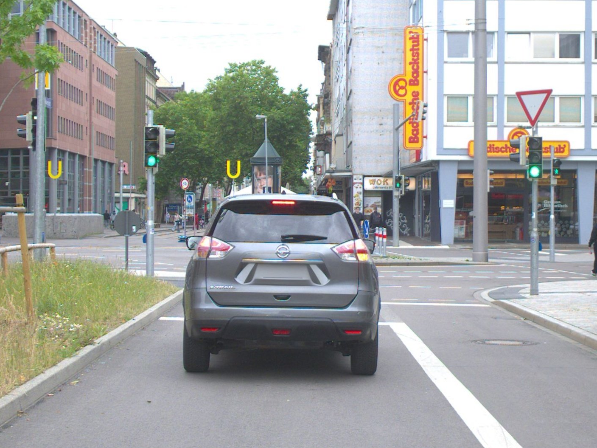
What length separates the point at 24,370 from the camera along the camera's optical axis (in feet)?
38.8

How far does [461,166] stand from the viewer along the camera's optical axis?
213ft

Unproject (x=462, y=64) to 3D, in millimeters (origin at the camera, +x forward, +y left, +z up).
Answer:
(64700, -7313, 7036)

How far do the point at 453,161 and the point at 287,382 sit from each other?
52240mm

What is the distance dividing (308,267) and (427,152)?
58.3 m

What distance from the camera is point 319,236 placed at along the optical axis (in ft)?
43.9

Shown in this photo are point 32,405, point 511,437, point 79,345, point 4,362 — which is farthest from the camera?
point 79,345

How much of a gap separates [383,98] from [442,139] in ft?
47.3

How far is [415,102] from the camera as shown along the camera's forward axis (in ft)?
220

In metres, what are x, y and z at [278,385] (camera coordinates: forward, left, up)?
(13.05, 0.17, -1.44)

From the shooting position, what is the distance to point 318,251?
41.1ft

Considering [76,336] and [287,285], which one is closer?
[287,285]

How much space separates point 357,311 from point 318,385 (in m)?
0.92

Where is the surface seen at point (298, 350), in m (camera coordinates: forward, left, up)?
(12.67, 0.00, -1.10)

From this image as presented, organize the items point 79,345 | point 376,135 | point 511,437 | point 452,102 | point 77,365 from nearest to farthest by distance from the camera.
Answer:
point 511,437 < point 77,365 < point 79,345 < point 452,102 < point 376,135

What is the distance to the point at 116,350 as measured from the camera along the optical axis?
15327 millimetres

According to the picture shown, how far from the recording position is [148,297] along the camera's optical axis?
863 inches

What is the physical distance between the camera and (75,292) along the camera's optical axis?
19295mm

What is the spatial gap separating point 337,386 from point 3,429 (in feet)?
12.5

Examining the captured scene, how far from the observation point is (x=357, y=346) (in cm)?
1249

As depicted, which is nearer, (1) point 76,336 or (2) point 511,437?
(2) point 511,437

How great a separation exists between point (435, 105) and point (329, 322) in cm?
4860

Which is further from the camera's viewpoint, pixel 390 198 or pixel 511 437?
pixel 390 198
